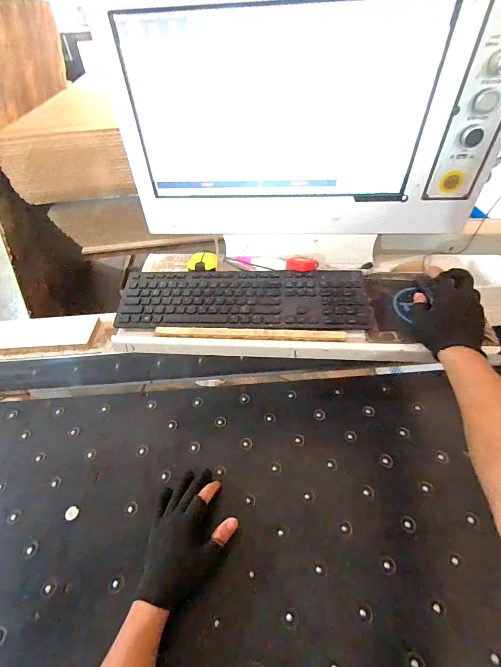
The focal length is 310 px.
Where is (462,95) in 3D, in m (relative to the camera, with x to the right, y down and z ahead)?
(0.302, -0.340, 0.446)

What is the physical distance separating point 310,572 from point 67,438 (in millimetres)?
501

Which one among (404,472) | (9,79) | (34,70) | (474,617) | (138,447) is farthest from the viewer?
(34,70)

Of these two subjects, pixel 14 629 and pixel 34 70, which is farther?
pixel 34 70

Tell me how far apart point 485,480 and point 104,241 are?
6.243 feet

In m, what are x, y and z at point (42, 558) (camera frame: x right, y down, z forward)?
(-0.328, 0.355, 0.494)

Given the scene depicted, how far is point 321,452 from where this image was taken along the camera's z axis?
0.572 metres

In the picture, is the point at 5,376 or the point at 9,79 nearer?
the point at 5,376

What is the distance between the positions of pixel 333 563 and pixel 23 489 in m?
0.543

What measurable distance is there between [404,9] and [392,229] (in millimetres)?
297

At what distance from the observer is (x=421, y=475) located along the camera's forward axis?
542mm

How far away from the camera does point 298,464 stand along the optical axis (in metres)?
0.563

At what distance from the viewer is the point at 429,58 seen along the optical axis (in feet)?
1.410

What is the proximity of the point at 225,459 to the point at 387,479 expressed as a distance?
0.940 ft

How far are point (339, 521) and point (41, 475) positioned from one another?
53.4cm

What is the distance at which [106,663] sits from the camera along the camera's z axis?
0.370 m

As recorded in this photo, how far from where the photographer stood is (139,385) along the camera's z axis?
712 mm

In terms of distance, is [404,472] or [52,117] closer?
[404,472]

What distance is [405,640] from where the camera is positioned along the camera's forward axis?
404 millimetres

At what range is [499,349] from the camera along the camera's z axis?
19.16 inches

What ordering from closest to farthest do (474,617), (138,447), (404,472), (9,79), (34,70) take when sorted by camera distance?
(474,617) < (404,472) < (138,447) < (9,79) < (34,70)

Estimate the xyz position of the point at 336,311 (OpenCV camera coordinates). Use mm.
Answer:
(147, -38, 535)

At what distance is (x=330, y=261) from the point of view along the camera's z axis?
0.626 m
